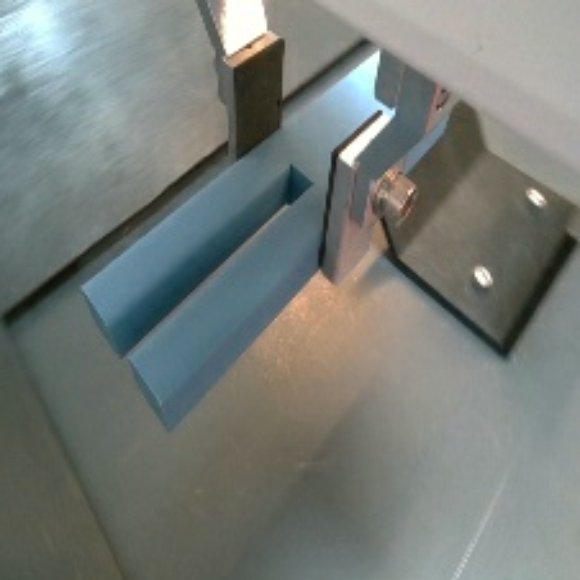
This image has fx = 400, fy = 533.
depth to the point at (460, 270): 26.2 centimetres
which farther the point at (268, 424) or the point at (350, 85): the point at (268, 424)
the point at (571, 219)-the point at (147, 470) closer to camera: the point at (147, 470)
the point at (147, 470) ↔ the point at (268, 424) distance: 6.5 centimetres
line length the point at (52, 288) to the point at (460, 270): 26.6 centimetres
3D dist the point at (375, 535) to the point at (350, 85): 15.8 centimetres
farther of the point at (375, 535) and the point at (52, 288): the point at (52, 288)
